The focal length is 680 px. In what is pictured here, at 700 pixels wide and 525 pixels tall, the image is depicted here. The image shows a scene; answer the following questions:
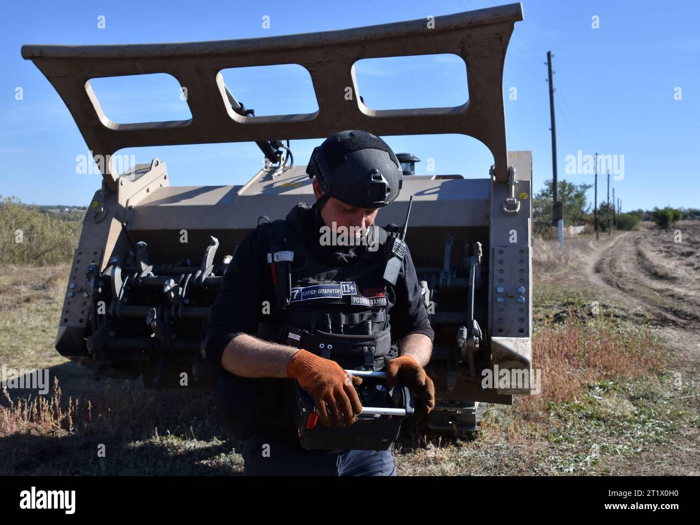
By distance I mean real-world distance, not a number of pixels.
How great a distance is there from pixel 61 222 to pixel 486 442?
19.9 m

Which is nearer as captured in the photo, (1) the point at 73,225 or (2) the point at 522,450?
(2) the point at 522,450

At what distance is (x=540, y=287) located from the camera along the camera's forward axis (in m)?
16.0

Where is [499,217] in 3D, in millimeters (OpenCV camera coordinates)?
(1020, -308, 4634)

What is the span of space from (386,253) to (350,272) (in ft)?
0.53

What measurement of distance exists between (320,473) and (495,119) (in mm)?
2943

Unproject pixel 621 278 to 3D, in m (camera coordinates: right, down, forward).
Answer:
(7.73, 0.46, 19.40)

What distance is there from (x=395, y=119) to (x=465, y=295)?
134cm

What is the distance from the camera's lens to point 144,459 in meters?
4.89

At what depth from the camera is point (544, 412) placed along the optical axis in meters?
6.09

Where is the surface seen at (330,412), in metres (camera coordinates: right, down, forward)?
(-0.06, 0.48, 2.16)

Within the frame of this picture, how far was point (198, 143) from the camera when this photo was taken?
5116 millimetres

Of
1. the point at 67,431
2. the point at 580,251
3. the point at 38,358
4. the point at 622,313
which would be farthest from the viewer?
the point at 580,251

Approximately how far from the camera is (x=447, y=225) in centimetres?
491

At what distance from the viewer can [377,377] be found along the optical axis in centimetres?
234

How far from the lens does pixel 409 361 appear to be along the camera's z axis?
237 cm

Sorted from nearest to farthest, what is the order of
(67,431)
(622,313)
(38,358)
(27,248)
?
(67,431) → (38,358) → (622,313) → (27,248)

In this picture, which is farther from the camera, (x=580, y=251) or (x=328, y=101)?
(x=580, y=251)

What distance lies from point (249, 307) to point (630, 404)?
508cm

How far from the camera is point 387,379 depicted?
232cm

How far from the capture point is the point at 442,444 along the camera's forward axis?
536cm

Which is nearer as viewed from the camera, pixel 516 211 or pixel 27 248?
pixel 516 211

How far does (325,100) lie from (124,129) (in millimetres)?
1531
